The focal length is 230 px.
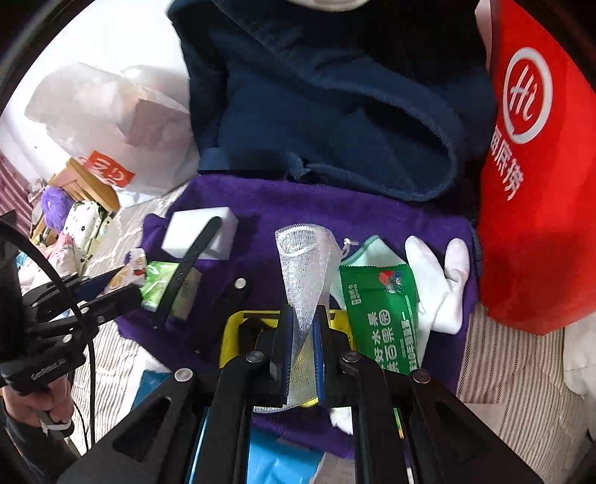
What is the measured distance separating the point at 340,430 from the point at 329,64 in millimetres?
273

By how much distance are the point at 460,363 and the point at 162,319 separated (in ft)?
0.84

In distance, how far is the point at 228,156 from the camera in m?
0.23

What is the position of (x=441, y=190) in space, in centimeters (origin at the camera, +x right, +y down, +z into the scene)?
(8.8, -4.0, 12.3)

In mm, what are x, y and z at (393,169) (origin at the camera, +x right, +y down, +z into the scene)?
(85, -79, 193)

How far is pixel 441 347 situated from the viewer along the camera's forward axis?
0.441 ft

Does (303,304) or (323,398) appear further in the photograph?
(303,304)

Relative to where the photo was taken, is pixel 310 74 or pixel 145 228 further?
pixel 145 228

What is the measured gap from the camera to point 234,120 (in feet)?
0.84

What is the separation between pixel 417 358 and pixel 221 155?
266 mm

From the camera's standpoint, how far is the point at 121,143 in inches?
8.46

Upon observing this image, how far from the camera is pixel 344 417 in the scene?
0.12m

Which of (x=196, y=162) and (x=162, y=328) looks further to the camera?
(x=196, y=162)

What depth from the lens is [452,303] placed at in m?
0.12

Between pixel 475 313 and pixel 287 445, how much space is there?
18.9 cm

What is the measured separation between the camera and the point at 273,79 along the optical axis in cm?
21.2

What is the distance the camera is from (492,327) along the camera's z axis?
0.494 feet
